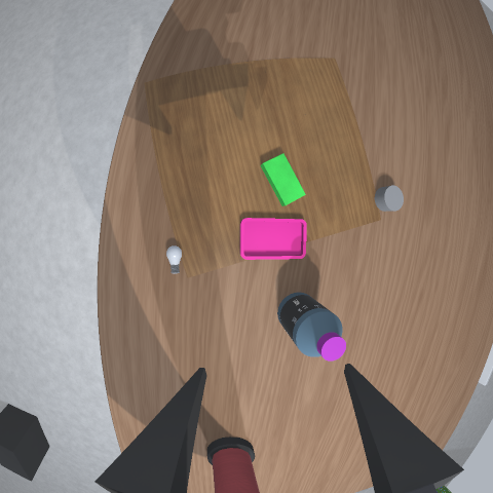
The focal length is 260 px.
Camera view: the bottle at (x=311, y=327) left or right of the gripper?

To center on the bottle at (x=311, y=327), the arm must translate right.

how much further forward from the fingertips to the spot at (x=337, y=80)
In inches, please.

Measured along the approach axis, the fingertips are short of the spot at (x=337, y=80) by 13 inches.

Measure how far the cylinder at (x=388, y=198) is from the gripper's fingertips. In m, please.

The separation between the fingertips and the cylinder at (x=388, y=198) measures 0.34 meters.

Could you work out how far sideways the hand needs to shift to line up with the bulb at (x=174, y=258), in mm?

Measured sideways from the fingers, the position of the bulb at (x=174, y=258) is 124 millimeters to the left.

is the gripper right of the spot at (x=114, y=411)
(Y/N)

Y

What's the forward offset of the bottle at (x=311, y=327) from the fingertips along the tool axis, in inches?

In the pointing direction, the distance still to close between the jaws and the bottle at (x=311, y=327) is 6 inches.

